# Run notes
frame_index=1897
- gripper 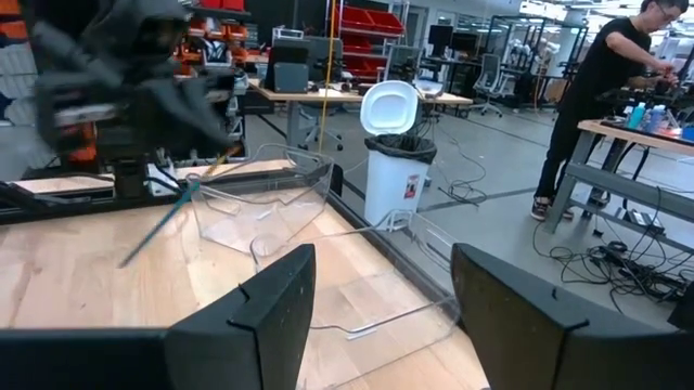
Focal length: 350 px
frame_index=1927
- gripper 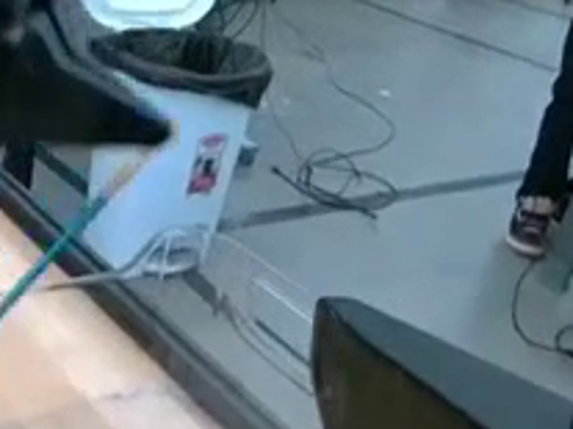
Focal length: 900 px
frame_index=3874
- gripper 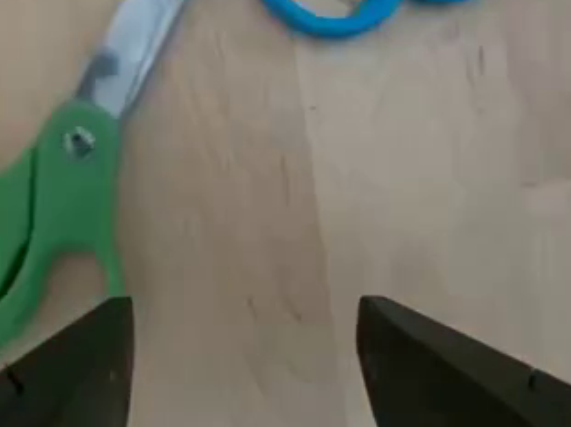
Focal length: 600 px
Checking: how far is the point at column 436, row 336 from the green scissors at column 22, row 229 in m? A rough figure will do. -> 0.1
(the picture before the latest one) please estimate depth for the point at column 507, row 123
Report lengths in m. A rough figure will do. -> 4.4
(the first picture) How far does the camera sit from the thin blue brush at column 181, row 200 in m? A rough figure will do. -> 0.7
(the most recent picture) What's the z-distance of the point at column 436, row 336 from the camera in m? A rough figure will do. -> 0.1
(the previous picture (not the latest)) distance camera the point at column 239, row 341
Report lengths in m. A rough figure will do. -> 0.6
